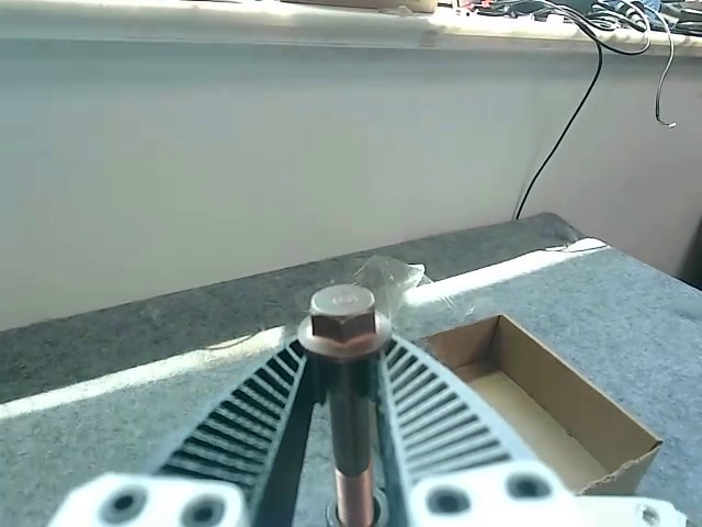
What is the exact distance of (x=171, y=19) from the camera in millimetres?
361

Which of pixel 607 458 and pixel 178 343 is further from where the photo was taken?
pixel 178 343

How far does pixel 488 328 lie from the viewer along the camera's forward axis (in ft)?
1.410

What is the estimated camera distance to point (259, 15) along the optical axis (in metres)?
0.391

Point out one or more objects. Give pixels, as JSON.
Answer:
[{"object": "bolt", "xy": [343, 316]}]

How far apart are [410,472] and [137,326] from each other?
0.423 metres

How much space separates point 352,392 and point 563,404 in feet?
1.067

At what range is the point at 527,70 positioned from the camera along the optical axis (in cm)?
60.2

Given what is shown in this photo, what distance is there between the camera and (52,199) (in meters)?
0.407

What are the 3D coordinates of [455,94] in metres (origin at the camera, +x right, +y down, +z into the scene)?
(0.119, -0.191, 0.565)

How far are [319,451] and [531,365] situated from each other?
0.607 feet

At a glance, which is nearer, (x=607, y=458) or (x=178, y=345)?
(x=607, y=458)

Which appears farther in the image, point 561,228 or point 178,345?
point 561,228

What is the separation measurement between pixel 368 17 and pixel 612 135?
0.501m

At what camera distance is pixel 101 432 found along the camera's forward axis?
1.137 ft

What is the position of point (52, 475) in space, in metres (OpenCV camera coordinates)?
(-0.190, 0.135, 0.313)

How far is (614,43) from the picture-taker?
599 mm

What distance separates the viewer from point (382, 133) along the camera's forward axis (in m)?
0.540
